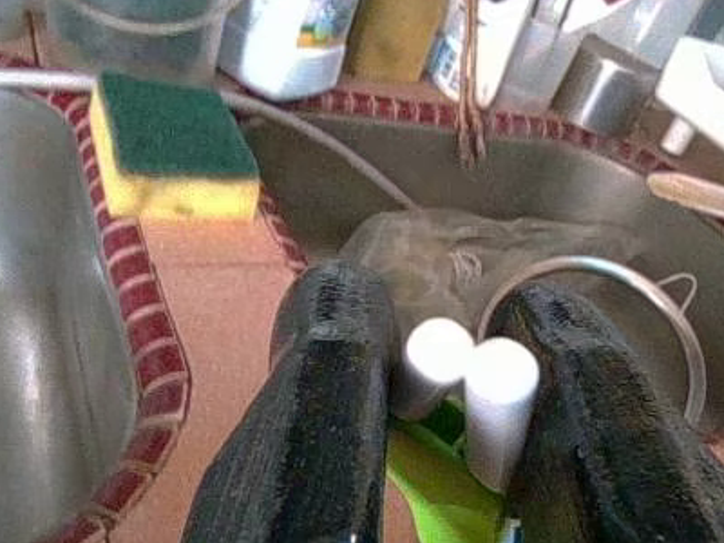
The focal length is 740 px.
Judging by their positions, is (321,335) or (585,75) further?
(585,75)

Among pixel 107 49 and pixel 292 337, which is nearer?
pixel 292 337

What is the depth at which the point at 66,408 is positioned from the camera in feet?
1.256

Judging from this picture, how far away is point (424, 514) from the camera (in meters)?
0.098

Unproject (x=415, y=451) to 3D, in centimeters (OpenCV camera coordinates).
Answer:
(0.7, 2.3, 9.3)

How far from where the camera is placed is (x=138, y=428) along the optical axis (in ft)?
0.837

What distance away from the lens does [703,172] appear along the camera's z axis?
65.7cm

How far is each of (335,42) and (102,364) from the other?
0.281 metres

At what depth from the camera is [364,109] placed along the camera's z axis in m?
0.544

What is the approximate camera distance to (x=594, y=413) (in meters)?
0.070

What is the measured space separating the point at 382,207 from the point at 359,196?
28mm

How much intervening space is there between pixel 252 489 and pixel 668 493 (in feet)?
0.117

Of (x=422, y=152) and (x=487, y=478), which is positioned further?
(x=422, y=152)

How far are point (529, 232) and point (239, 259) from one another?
1.163 feet

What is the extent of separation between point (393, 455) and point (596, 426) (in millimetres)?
31

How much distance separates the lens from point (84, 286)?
35.7cm

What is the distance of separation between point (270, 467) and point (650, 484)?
3.3 centimetres

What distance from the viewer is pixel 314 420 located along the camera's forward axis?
0.069m

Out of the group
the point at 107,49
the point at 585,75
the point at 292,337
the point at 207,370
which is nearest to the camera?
the point at 292,337

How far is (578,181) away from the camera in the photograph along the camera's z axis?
66.5 cm

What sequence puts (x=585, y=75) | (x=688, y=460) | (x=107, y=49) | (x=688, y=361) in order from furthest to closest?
(x=585, y=75) > (x=688, y=361) > (x=107, y=49) > (x=688, y=460)

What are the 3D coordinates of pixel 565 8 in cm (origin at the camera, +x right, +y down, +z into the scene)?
(18.4, -23.8, 64.3)

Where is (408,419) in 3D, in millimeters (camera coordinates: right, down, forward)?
(6, 18, 91)
